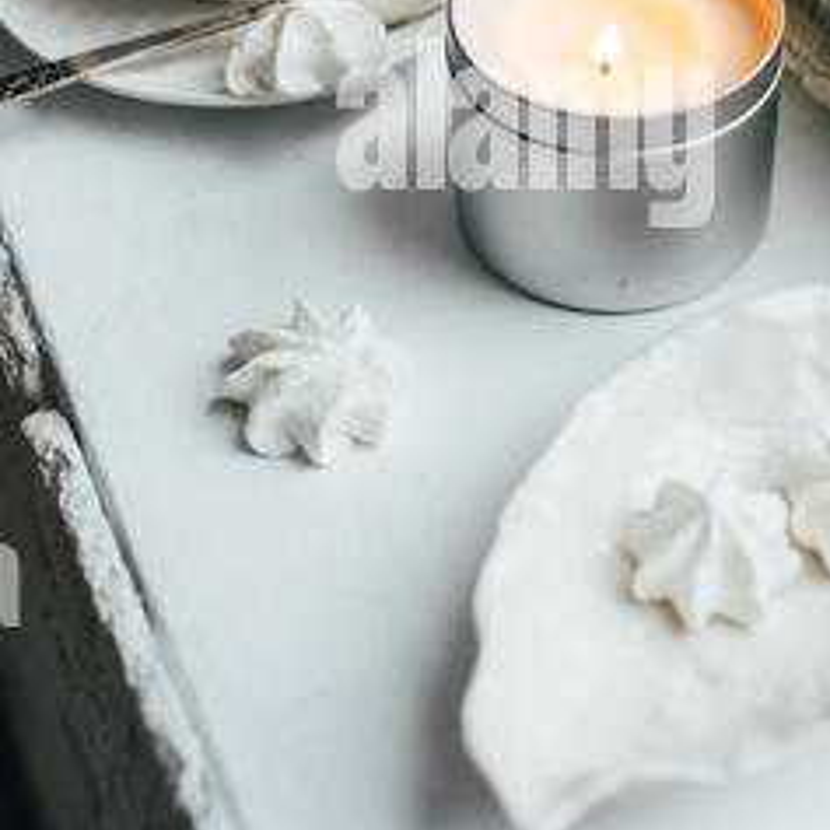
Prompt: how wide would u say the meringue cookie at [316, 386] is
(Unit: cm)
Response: The meringue cookie at [316, 386] is approximately 4.1 cm in width.

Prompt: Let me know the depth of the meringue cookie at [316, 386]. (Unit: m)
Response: The depth of the meringue cookie at [316, 386] is 0.551 m.

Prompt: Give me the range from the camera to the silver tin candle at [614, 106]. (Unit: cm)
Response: The distance between the lens and the silver tin candle at [614, 106] is 56.0 cm.

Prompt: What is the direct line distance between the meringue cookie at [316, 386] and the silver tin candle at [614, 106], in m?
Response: The Euclidean distance from the meringue cookie at [316, 386] to the silver tin candle at [614, 106] measures 0.091 m.

